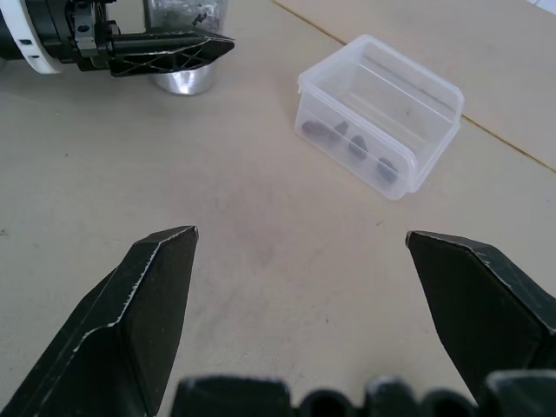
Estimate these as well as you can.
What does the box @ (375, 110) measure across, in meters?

Looks like 0.114 m.

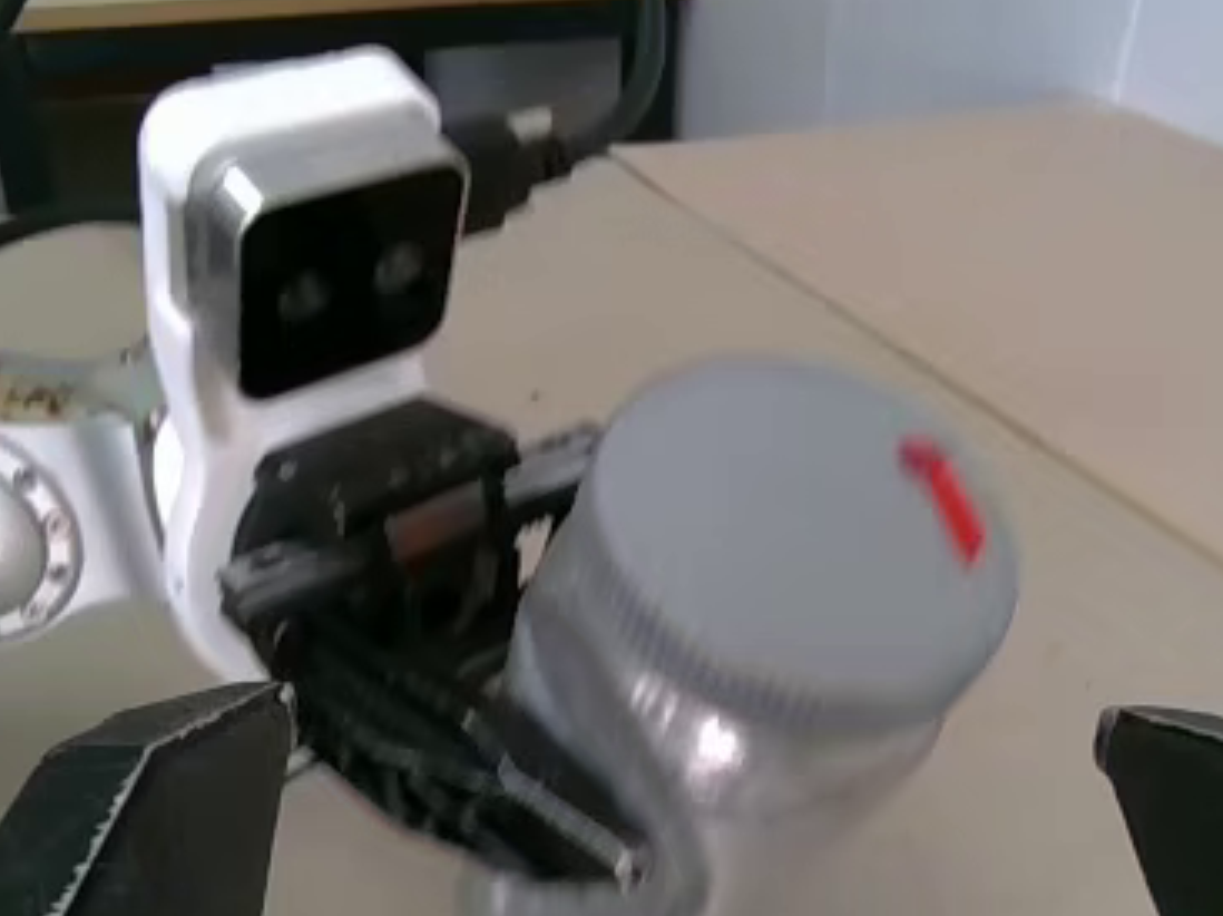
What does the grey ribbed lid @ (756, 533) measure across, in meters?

Looks like 0.053 m.

